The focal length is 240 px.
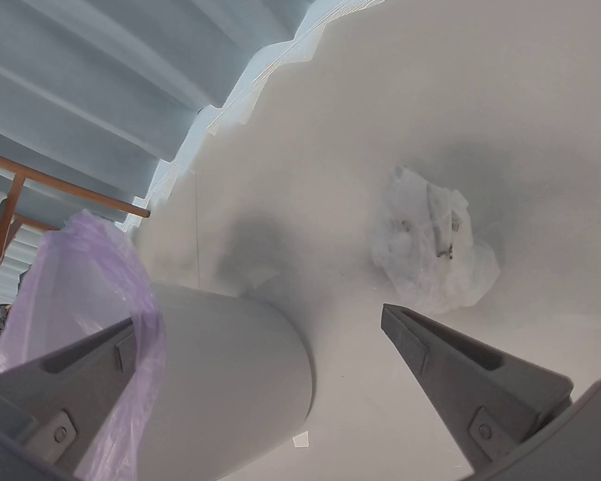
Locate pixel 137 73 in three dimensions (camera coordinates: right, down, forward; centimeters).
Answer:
(-39.7, -39.8, 40.7)

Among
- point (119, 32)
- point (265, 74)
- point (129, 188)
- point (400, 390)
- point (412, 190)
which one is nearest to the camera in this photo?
point (412, 190)

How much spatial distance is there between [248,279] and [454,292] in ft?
0.856

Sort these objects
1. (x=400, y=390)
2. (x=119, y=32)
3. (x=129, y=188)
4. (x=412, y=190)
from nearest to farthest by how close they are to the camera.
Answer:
(x=412, y=190) < (x=400, y=390) < (x=119, y=32) < (x=129, y=188)

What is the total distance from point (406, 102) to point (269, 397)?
353 millimetres

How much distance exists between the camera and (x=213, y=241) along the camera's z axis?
16.67 inches

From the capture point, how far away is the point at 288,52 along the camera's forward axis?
460 mm

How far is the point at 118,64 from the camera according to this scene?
0.364 m

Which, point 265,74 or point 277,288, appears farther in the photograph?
point 265,74

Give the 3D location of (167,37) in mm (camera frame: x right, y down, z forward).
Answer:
(-265, -404, 325)

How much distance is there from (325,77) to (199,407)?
470 mm

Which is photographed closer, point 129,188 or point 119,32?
point 119,32

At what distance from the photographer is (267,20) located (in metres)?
0.360

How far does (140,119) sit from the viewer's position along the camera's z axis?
0.464 m

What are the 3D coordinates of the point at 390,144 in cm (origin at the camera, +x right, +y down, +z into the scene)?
(11.0, -11.2, 26.4)

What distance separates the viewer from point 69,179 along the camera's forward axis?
1.643 feet

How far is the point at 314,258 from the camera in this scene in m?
0.289

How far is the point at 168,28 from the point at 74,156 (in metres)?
0.447

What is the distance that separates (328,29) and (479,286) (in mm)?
541

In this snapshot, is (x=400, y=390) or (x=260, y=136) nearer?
(x=400, y=390)

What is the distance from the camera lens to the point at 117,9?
229mm

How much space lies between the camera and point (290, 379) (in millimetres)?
219

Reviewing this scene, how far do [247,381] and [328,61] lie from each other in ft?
1.614
